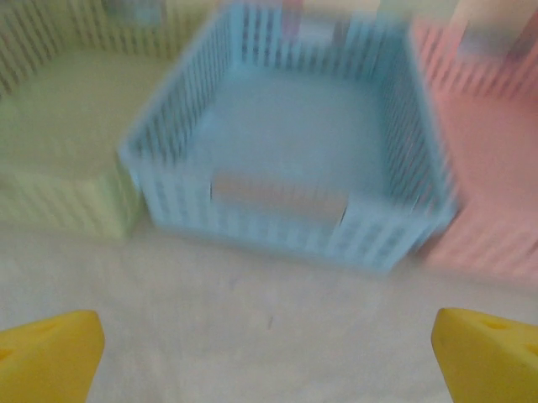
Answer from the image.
Operator: Placing a thin print of this photo face up on a lightbox and looking down, which side would the pink basket near x=486, y=96 appear on: left or right?
Robot: Right.
Operator: If the pink basket near x=486, y=96 were slid sideways to the farther side edge of the photo, which edge would it reach, right or left?
Robot: Left.
